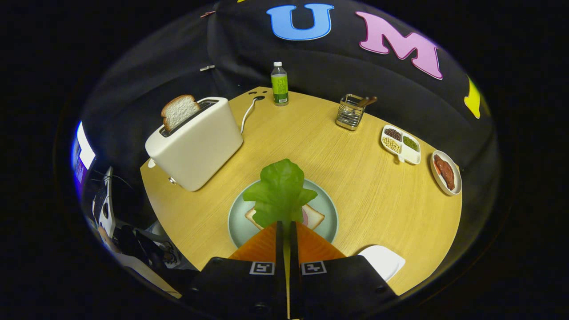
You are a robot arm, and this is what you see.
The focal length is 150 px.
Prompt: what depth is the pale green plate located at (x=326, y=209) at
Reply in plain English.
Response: It's roughly 26 cm from the lens.

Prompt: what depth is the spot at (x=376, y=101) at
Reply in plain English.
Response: It's roughly 47 cm from the lens.

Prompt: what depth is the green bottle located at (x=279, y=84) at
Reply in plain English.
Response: It's roughly 46 cm from the lens.

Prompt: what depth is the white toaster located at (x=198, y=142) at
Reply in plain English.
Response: It's roughly 25 cm from the lens.

